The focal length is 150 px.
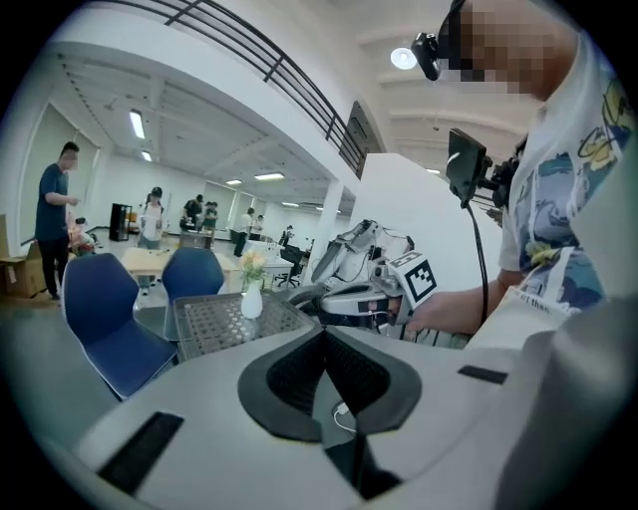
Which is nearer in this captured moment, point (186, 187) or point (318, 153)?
point (318, 153)

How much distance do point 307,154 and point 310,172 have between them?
1446 millimetres

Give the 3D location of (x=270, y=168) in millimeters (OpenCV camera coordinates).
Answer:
(-1355, -2359, 3688)

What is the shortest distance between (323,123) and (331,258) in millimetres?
2712

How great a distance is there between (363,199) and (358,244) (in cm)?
282.5

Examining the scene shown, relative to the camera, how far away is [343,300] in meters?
0.228

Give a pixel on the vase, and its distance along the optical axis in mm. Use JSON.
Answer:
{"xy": [251, 303], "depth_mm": 672}

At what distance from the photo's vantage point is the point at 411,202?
120.64 inches

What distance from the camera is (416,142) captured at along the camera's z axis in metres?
4.403

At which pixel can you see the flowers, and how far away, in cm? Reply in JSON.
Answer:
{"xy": [253, 264], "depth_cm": 62.2}

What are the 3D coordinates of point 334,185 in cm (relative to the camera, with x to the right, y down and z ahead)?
(31.3, -151.0, 310.8)

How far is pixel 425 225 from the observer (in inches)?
114.70

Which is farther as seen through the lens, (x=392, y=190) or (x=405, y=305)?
(x=392, y=190)

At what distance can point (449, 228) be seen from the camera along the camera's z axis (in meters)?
2.664

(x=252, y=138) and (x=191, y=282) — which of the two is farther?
(x=252, y=138)

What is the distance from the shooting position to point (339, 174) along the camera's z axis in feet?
9.492

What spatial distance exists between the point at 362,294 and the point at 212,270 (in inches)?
44.75

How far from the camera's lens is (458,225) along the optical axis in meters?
2.568

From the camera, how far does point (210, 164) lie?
3.779 metres
